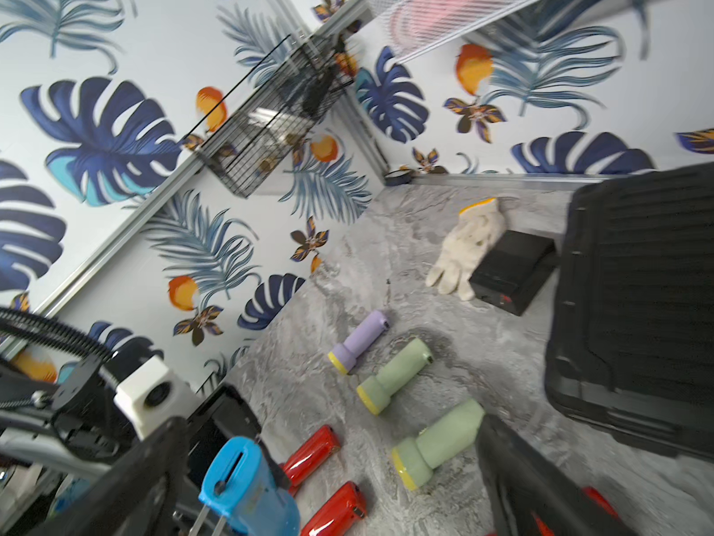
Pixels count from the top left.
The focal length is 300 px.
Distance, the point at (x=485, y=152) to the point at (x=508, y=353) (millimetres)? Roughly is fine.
425 mm

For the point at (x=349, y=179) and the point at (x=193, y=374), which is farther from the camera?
the point at (x=349, y=179)

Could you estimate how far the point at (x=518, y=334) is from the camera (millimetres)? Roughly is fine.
421 mm

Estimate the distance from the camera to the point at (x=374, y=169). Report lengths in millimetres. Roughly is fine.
936 mm

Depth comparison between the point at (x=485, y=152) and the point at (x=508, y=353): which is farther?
the point at (x=485, y=152)

